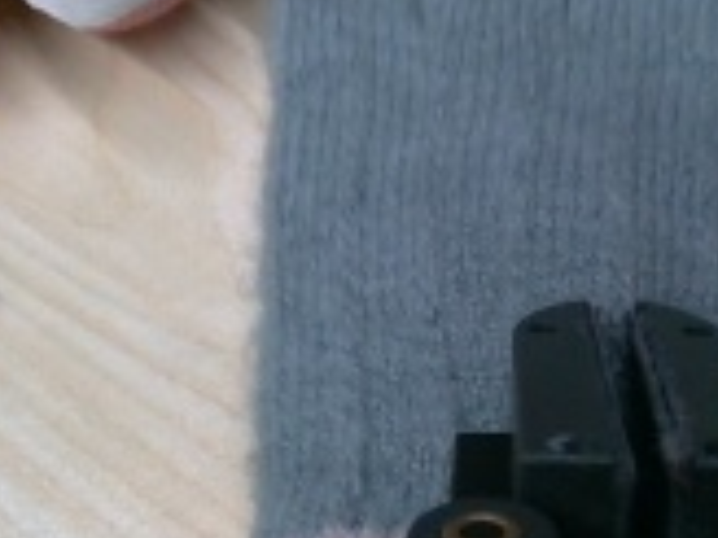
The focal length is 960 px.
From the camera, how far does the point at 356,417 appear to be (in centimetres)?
11.0

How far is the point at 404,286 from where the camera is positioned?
0.390 ft

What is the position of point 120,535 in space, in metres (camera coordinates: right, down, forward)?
(-0.030, 0.035, 0.128)

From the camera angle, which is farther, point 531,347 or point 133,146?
point 133,146

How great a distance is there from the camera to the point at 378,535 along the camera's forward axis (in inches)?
3.89

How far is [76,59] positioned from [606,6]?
8.7 cm

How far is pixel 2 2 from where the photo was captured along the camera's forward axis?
0.579ft

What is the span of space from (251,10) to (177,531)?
0.280 ft

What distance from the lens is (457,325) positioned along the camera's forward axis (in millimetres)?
113

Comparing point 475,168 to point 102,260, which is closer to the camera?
point 475,168

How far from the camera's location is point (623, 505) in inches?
2.81

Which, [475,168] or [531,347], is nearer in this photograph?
[531,347]

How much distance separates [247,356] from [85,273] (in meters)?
0.029

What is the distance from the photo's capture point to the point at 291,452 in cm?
12.8

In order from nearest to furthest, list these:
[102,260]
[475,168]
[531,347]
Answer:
[531,347], [475,168], [102,260]

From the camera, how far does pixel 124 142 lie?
0.516 ft

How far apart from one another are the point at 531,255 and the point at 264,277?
0.042 m

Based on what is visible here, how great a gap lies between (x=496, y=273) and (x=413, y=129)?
0.029 meters

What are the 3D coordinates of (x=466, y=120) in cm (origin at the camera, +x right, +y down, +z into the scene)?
(1.5, -2.1, 13.2)

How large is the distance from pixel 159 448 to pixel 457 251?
48 millimetres

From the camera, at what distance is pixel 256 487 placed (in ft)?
0.416

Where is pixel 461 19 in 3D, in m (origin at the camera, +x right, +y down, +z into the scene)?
(0.016, -0.037, 0.143)

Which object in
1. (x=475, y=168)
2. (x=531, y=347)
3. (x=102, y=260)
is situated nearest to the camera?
(x=531, y=347)
